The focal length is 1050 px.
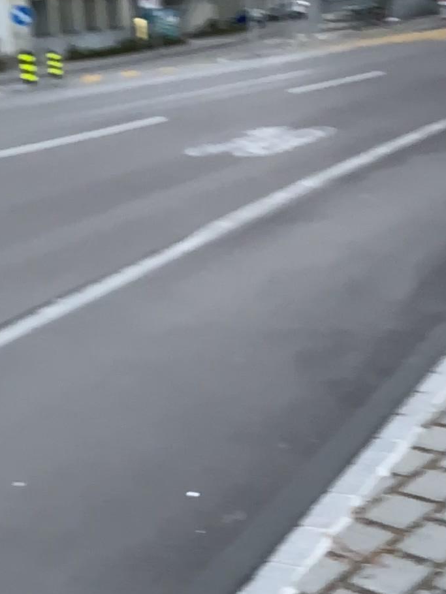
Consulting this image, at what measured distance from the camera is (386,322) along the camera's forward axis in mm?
4760

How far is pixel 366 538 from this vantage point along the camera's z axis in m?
3.02

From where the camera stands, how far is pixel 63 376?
185 inches

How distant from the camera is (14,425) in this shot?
420 cm

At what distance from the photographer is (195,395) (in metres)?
4.23

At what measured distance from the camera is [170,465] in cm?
365

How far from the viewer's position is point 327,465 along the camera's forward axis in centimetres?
351
